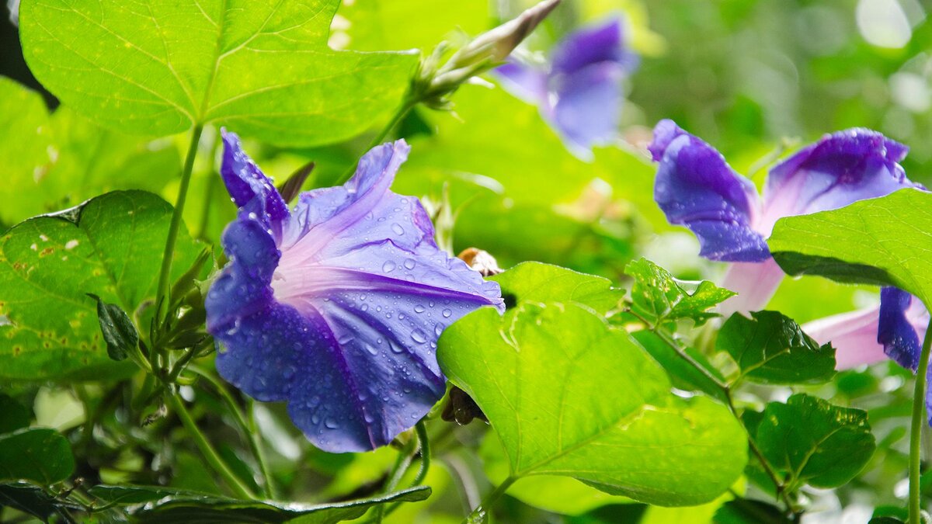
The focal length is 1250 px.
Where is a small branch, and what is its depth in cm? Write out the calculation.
Location: (730, 407)
Endpoints: (629, 307), (797, 513)
Span in pixels = √((797 - 629)² + (513 - 307)²) = 266 px
Physical span ≈ 6.0 cm
Depth = focal length × physical span / span in pixels = 1250 × 6.0 / 266 = 28.2 cm
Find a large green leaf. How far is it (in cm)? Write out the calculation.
Location: (238, 508)
Endpoints: (89, 491), (422, 500)
Span in pixels = √((422 - 89)² + (500 - 491)²) = 333 px
Physical span ≈ 6.4 cm
Depth = focal length × physical span / span in pixels = 1250 × 6.4 / 333 = 24.0 cm
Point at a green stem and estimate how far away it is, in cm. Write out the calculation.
Location: (173, 233)
Endpoints: (154, 367), (196, 126)
Span in pixels = √((196 - 154)² + (367 - 126)²) = 245 px
Physical span ≈ 5.1 cm
Depth = focal length × physical span / span in pixels = 1250 × 5.1 / 245 = 26.0 cm
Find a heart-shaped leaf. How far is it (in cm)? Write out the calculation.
Location: (591, 407)
Endpoints: (446, 331), (733, 479)
Span in pixels = √((733 - 446)² + (479 - 331)²) = 323 px
Physical span ≈ 6.2 cm
Depth = focal length × physical span / span in pixels = 1250 × 6.2 / 323 = 24.0 cm
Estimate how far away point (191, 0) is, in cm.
26.3
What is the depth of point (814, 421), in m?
0.273
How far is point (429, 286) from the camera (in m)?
0.265
